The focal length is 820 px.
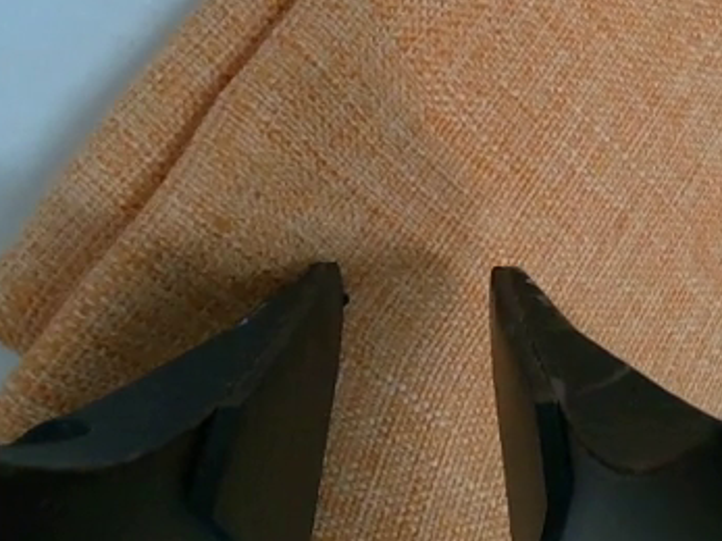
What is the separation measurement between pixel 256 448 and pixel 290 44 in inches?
2.88

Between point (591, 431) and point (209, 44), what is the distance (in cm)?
9.5

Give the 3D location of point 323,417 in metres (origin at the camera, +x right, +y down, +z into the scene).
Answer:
(-0.006, 0.023, 0.136)

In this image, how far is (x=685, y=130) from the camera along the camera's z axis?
0.171m

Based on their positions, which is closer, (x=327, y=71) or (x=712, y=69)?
(x=327, y=71)

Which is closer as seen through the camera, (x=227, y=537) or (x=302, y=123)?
(x=227, y=537)

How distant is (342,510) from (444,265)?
4.9 cm

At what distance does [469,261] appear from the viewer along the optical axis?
0.511ft

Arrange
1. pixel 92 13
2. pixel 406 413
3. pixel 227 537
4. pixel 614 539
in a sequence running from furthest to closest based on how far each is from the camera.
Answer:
pixel 406 413 → pixel 92 13 → pixel 227 537 → pixel 614 539

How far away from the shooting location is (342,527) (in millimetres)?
157

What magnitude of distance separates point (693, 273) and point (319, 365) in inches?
3.85

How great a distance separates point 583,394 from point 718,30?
0.118 meters

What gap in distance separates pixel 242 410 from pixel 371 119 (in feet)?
0.232

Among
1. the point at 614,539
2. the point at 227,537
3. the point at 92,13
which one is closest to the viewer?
the point at 614,539

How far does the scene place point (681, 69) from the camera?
16.6 cm

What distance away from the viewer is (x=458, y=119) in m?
0.148

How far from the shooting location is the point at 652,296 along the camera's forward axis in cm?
17.8

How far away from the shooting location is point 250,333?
11.1 centimetres

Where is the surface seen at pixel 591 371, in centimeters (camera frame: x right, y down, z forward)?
(2.7, 1.2, 9.4)

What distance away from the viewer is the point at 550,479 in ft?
0.259

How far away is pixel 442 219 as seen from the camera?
5.97 inches

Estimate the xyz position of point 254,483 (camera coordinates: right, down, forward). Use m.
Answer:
(-0.011, 0.023, 0.091)

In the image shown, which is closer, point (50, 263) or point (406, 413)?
point (50, 263)
